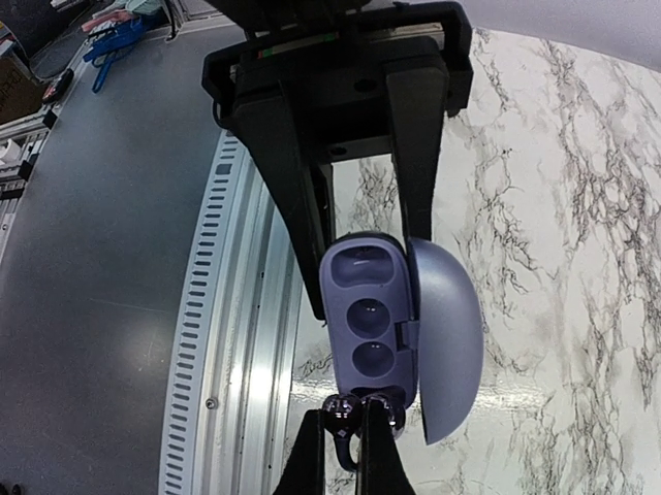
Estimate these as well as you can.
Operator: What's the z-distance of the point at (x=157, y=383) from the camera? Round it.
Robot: The camera is 32 cm from the point at (x=157, y=383).
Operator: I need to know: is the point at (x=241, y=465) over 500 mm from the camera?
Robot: No
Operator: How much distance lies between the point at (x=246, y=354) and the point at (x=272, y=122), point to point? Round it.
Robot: approx 26 cm
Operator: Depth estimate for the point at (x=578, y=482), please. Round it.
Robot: About 23 cm.
